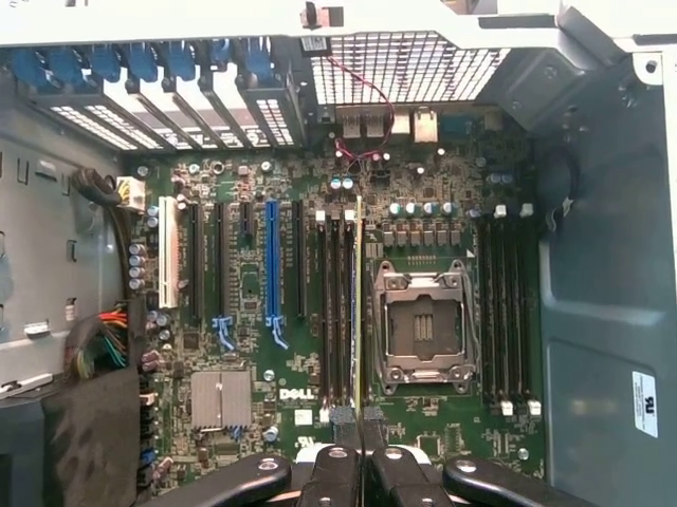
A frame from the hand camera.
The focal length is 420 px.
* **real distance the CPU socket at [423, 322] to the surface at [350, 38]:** 20.7 cm
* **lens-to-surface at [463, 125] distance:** 32.6 cm
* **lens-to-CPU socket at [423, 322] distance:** 32.2 cm
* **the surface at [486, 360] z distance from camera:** 31.7 cm
